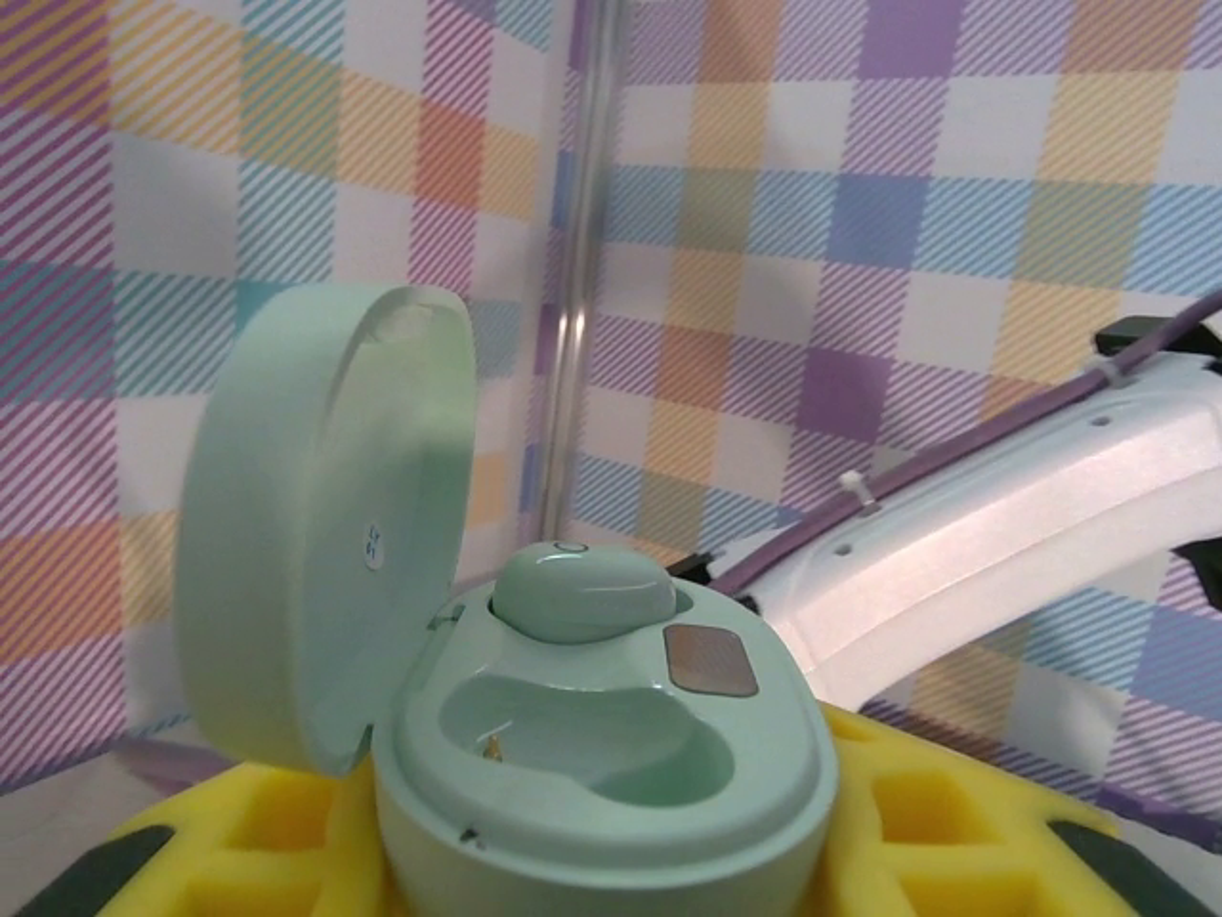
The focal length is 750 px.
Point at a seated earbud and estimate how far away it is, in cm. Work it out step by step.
Location: (562, 591)
Endpoints: (493, 593), (674, 593)
Span in pixels = 674 − 493 = 181 px
True span ≈ 2.1 cm
Distance from the camera = focal length × true span ÷ span in pixels = 750 × 2.1 ÷ 181 = 8.7 cm
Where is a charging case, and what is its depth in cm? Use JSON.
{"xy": [621, 822], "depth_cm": 5.4}
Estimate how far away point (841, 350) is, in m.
0.781
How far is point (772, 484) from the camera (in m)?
0.838
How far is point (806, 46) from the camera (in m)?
0.760
